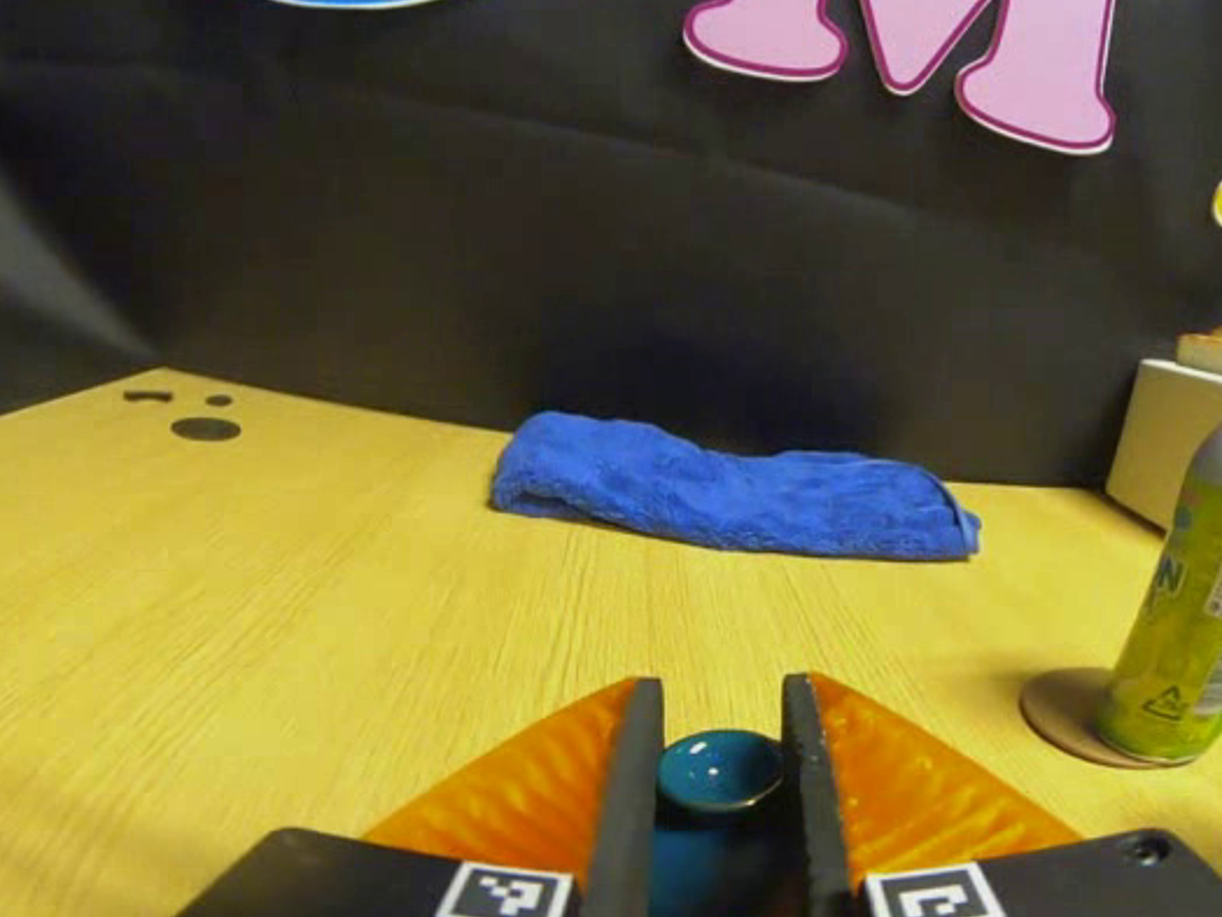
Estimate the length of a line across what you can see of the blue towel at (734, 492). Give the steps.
Real size: about 32.3 cm
Edge pixels: (499, 459), (977, 528)
Size in pixels = sqrt((977 - 499)^2 + (528 - 459)^2) = 483 px
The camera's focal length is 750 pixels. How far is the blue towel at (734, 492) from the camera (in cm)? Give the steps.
Depth = focal length * real size / size in pixels = 750 * 32.3 / 483 = 50.2 cm
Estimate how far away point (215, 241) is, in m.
0.503
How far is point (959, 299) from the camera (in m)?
0.591
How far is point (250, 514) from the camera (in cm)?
35.3
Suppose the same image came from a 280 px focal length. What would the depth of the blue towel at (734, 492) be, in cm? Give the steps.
Depth = focal length * real size / size in pixels = 280 * 32.3 / 483 = 18.7 cm
